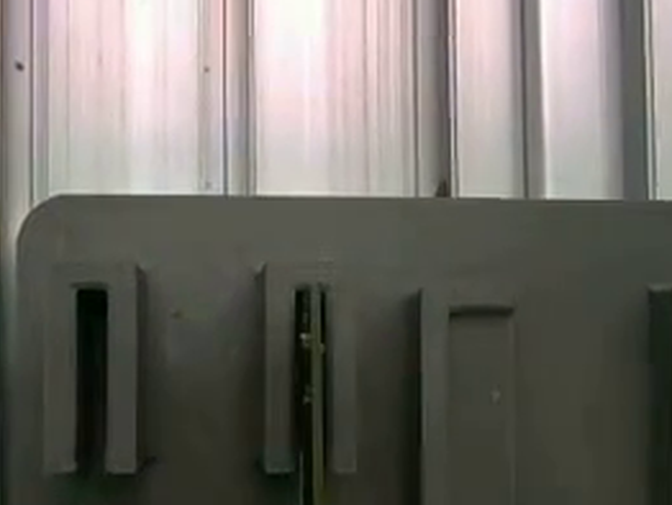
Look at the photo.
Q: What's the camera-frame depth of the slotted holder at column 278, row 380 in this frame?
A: 172 mm
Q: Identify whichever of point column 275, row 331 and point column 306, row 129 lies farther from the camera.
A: point column 306, row 129
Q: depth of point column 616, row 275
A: 198 mm
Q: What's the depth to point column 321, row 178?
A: 201 mm
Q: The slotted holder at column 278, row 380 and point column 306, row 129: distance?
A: 55 mm
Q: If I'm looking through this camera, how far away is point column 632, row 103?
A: 213 mm
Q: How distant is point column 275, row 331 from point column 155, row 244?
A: 32 mm
